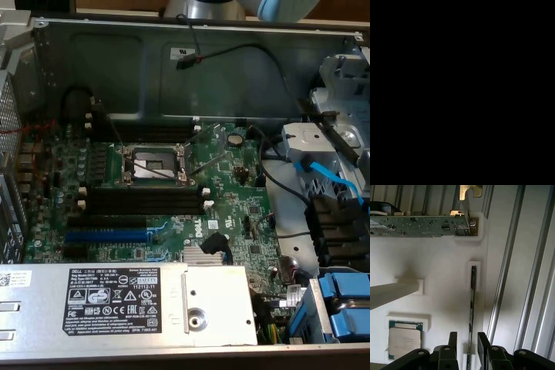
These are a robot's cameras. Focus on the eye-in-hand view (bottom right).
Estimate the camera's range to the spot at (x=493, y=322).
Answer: Around 20.5 centimetres.
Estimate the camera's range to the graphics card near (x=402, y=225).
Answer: Around 13.9 centimetres.
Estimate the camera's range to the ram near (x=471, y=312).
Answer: Around 18.7 centimetres.
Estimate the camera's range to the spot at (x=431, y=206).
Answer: Around 20.0 centimetres.
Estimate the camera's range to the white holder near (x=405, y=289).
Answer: Around 15.0 centimetres.
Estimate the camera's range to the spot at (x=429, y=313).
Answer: Around 20.0 centimetres.
